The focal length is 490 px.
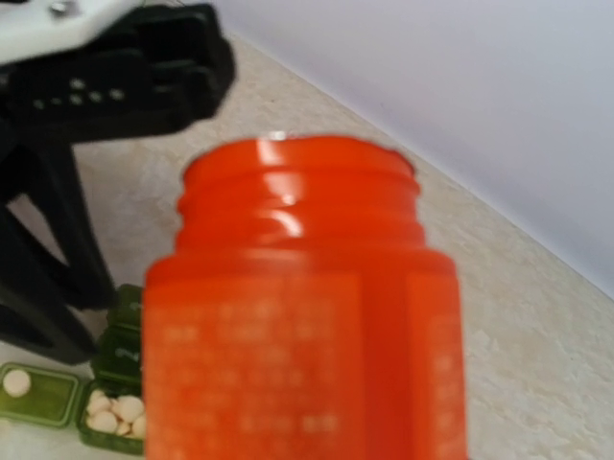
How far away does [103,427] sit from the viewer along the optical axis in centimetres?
20.2

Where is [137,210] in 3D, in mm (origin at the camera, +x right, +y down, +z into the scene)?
(-118, -14, 341)

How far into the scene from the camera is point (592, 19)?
16.89 inches

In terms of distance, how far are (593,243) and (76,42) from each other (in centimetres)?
56.5

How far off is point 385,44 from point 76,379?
51.1 centimetres

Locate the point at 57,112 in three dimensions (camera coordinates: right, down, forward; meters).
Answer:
(-0.055, -0.026, 0.102)

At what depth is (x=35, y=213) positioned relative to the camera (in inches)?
11.95

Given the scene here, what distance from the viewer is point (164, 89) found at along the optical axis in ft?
0.316

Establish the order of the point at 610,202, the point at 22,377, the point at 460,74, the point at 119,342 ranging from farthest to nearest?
1. the point at 460,74
2. the point at 610,202
3. the point at 119,342
4. the point at 22,377

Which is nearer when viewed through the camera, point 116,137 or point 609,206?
point 116,137

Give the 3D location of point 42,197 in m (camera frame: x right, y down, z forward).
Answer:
(-0.091, -0.011, 0.159)

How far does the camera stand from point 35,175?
0.154 metres

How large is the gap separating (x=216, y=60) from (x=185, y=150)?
1.036ft

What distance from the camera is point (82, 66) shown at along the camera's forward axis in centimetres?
9.5

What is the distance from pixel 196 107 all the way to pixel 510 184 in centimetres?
51.5

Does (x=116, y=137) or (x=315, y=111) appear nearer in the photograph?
(x=116, y=137)

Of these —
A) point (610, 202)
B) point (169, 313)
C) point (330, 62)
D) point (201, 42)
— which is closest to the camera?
point (169, 313)

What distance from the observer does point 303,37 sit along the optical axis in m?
0.636

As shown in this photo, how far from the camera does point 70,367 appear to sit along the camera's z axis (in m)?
0.237

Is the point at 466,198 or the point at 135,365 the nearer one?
the point at 135,365

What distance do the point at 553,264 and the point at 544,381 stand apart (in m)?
0.180

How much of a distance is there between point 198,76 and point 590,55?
48.9 centimetres

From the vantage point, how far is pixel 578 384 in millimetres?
362
